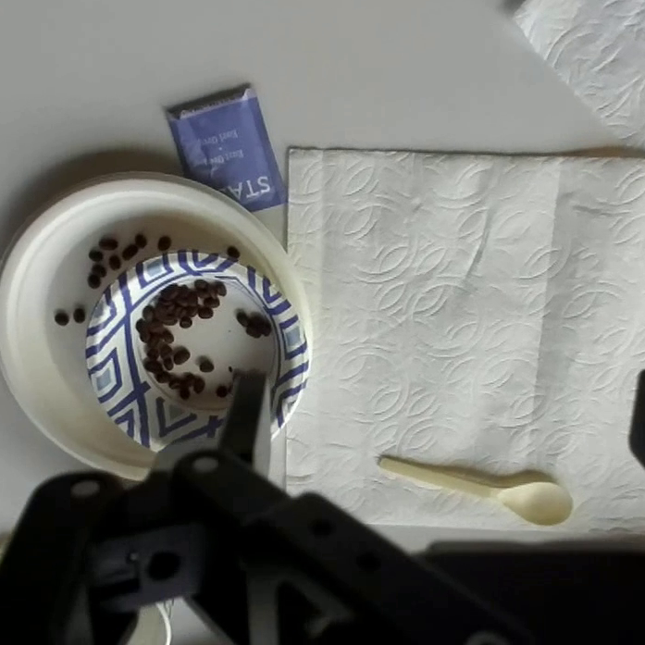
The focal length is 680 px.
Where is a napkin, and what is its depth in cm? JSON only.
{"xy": [517, 278], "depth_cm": 46.6}
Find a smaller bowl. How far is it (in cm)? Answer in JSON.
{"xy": [163, 419], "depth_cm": 49.2}
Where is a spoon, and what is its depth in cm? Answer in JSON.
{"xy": [538, 500], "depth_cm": 50.0}
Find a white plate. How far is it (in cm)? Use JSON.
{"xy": [151, 204], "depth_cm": 45.8}
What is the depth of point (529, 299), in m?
0.469
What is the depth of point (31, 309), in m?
0.486
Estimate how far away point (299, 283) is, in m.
0.463
